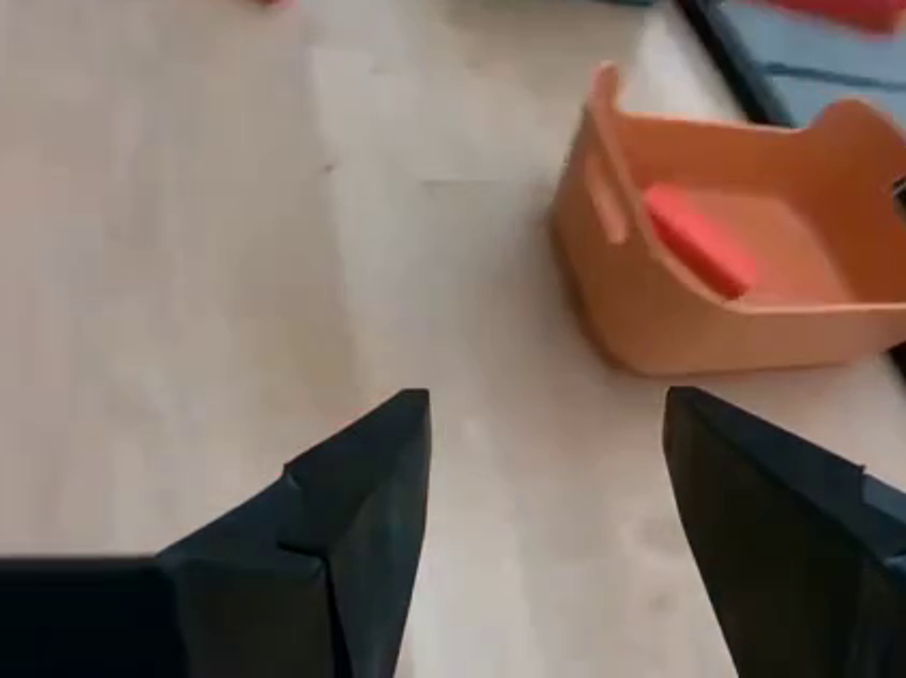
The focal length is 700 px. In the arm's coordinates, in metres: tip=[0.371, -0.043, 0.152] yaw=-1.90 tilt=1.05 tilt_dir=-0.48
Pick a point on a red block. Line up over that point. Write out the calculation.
Red block: at (707, 249)
Going straight down, the gripper lands at: (393, 635)
Gap right in the image ≈ 0.150 m
Gap up in the image ≈ 0.197 m
Image right, in the arm's axes = (cos(yaw), sin(yaw)) = (cos(-1.90), sin(-1.90)) = (-0.323, -0.946)
Image up, in the arm's axes = (-sin(yaw), cos(yaw)) = (0.946, -0.323)
Move = gap right · image right + gap up · image up = 0.150 · (-0.323, -0.946) + 0.197 · (0.946, -0.323) = (0.138, -0.206) m
Target = tip + move = (0.371, -0.043) + (0.138, -0.206) = (0.509, -0.249) m
Length of the move = √(0.138² + (-0.206)²) = 0.248 m
Lined up before the move (within 0.02 m)? 0.248 ≥ 0.02, so no
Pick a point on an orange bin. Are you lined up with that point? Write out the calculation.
Orange bin: at (831, 202)
Going straight down, the gripper lands at: (393, 635)
Gap right in the image ≈ 0.237 m
Gap up in the image ≈ 0.246 m
Image right, in the arm's axes = (cos(yaw), sin(yaw)) = (cos(-1.90), sin(-1.90)) = (-0.323, -0.946)
Image up, in the arm's axes = (-sin(yaw), cos(yaw)) = (0.946, -0.323)
Move = gap right · image right + gap up · image up = 0.237 · (-0.323, -0.946) + 0.246 · (0.946, -0.323) = (0.156, -0.304) m
Target = tip + move = (0.371, -0.043) + (0.156, -0.304) = (0.527, -0.347) m
Length of the move = √(0.156² + (-0.304)²) = 0.342 m
Lined up (within 0.02 m)? 0.342 ≥ 0.02, so no
